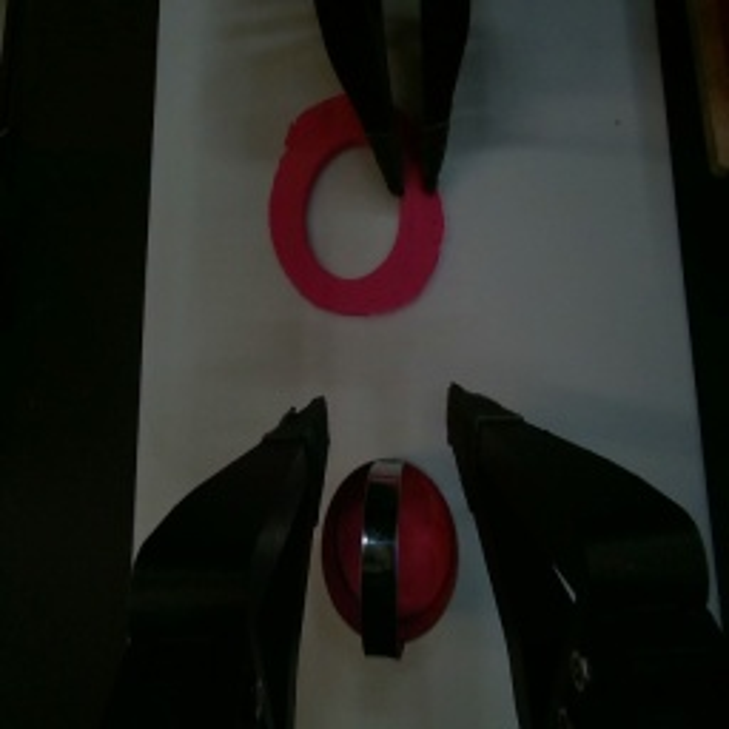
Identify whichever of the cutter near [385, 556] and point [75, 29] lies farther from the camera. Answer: Point [75, 29], by depth.
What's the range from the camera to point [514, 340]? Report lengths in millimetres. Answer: I'd estimate 200 mm.
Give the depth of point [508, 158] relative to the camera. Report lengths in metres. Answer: Roughly 0.213 m.
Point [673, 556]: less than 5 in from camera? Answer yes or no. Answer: yes
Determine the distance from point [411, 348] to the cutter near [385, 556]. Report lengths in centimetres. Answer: Approximately 10.2 cm.
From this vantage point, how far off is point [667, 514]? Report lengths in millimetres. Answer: Looks like 74 mm.
